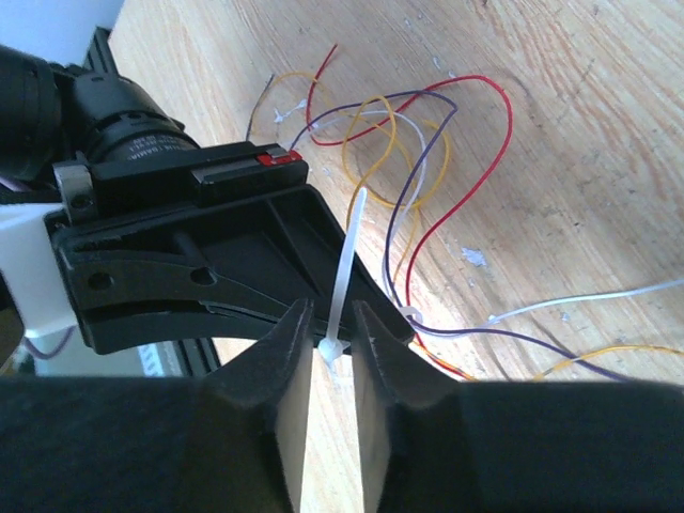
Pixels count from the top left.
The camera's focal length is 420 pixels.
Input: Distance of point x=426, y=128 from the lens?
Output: 25.4 centimetres
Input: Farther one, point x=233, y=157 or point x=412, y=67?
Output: point x=412, y=67
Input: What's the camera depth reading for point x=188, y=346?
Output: 41.6 centimetres
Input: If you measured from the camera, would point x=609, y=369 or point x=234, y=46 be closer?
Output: point x=609, y=369
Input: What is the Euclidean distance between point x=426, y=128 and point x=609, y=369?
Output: 16.1 centimetres
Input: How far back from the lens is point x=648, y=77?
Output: 18.3 centimetres
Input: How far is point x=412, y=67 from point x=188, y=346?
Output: 32.5 centimetres
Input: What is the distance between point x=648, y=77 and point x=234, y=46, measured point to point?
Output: 33.7 centimetres
